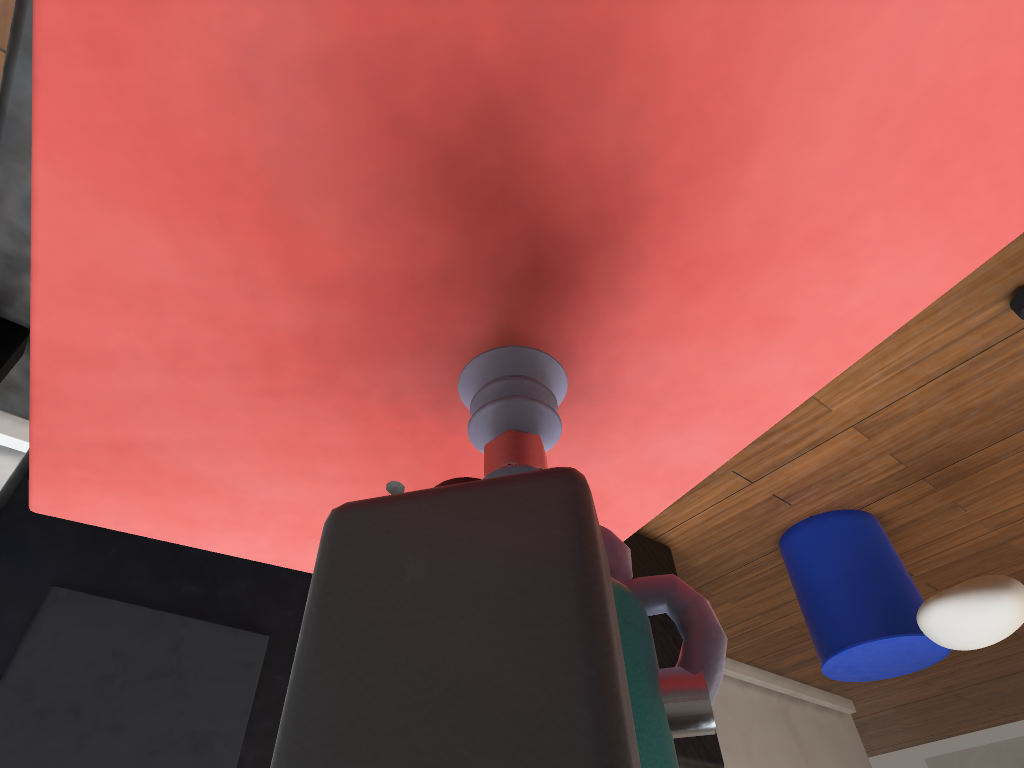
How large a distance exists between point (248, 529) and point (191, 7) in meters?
0.136

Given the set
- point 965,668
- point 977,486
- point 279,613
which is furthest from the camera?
point 965,668

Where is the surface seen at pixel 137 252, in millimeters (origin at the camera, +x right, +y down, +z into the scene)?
(-68, -24, 108)

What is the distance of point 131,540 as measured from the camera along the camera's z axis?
0.791 m

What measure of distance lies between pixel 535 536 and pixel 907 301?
0.341 feet

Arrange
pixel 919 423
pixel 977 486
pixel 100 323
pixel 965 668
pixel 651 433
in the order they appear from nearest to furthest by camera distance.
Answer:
1. pixel 100 323
2. pixel 651 433
3. pixel 919 423
4. pixel 977 486
5. pixel 965 668

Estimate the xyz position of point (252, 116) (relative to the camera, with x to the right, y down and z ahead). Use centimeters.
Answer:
(-4.0, -4.1, 9.2)

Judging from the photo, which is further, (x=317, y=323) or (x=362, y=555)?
(x=317, y=323)

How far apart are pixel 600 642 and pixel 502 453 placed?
64mm

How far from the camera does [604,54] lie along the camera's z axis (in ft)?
0.287

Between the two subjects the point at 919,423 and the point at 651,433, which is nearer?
the point at 651,433

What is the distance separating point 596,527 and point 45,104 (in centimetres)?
10.2

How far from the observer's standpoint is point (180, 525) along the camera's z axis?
171 millimetres

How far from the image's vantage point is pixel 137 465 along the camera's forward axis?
0.497ft

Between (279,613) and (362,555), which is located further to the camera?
(279,613)

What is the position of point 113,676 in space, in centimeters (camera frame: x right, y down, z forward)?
(-46.5, 34.1, 69.4)

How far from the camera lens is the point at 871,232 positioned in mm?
110

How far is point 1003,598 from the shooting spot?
5.311 ft

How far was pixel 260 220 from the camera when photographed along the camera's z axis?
10.5 centimetres

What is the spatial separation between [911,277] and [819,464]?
92.68 inches

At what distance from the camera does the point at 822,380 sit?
0.449 ft

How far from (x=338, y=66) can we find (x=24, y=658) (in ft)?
2.750

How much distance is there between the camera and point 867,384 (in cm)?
190.1
